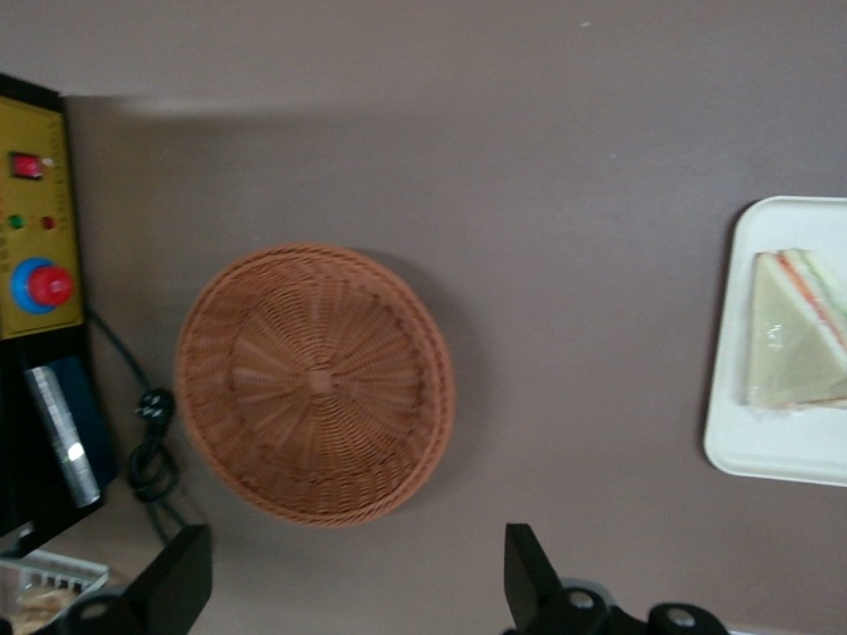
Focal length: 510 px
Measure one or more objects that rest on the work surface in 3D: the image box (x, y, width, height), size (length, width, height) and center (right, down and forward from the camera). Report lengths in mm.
brown wicker basket: [176, 243, 279, 284]; [283, 278, 54]; [-110, 68, 535] mm

